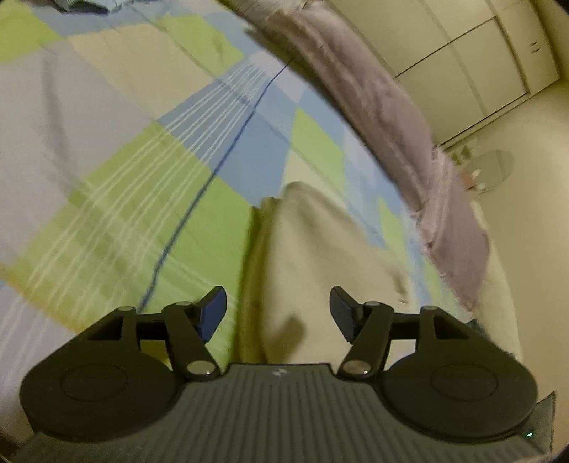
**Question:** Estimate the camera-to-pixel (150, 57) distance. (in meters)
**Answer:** about 0.231 m

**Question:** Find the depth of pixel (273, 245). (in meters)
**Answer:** about 0.201 m

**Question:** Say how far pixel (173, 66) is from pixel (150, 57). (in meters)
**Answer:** about 0.032 m

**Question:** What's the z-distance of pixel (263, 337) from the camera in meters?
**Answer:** about 0.162 m

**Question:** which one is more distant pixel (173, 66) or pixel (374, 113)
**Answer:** pixel (374, 113)

